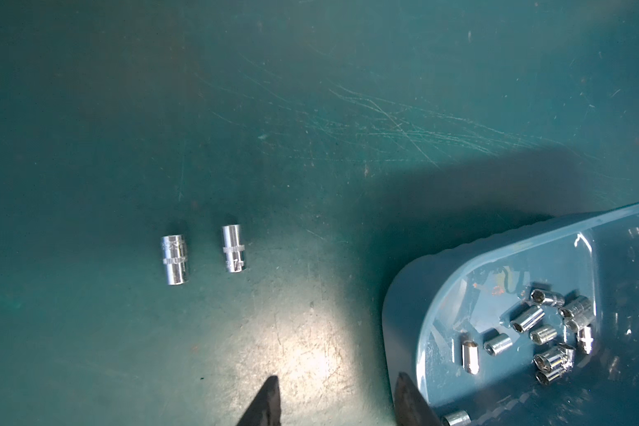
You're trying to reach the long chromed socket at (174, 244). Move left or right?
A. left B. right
A.
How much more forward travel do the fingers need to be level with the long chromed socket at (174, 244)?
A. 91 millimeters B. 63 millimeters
B.
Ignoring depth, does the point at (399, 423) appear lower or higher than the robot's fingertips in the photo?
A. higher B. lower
B.
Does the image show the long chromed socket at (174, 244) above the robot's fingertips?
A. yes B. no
A.
